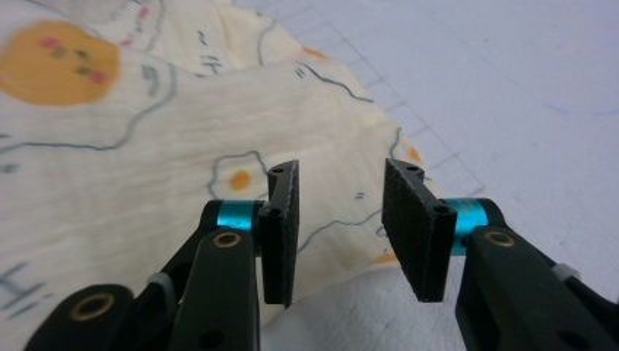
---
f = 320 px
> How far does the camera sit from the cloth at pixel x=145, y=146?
153 mm
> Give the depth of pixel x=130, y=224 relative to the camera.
140 mm
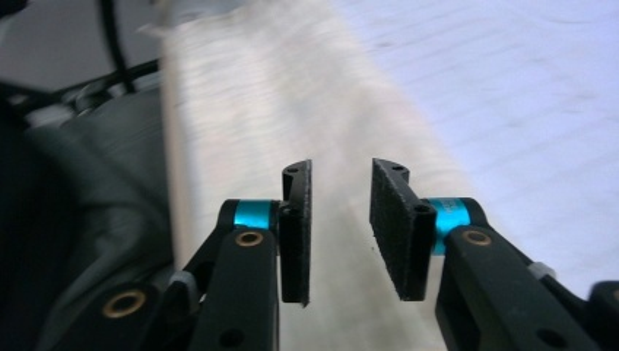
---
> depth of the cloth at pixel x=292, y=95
224 mm
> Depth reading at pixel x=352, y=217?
163 mm
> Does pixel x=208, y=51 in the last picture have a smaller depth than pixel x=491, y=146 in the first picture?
no
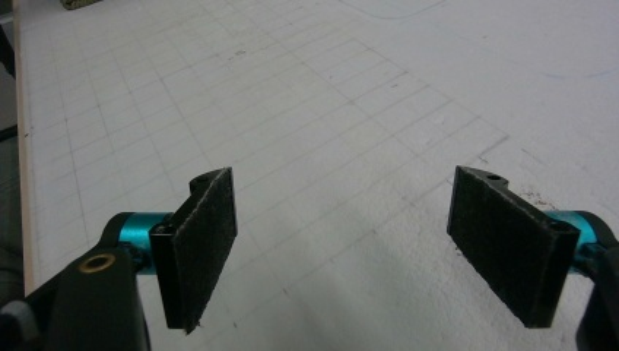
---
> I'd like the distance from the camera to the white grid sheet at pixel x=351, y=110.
198 mm
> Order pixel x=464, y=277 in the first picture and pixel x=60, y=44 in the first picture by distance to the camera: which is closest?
pixel x=464, y=277 in the first picture
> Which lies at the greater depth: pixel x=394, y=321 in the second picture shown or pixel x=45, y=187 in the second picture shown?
pixel x=45, y=187 in the second picture shown
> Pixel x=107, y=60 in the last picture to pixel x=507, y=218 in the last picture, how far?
316 mm
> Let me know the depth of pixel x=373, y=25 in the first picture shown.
199 mm
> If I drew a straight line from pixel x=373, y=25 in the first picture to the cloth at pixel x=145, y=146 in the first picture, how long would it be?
151 mm
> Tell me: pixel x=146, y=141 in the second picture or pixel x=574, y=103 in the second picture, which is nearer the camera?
pixel x=574, y=103 in the second picture
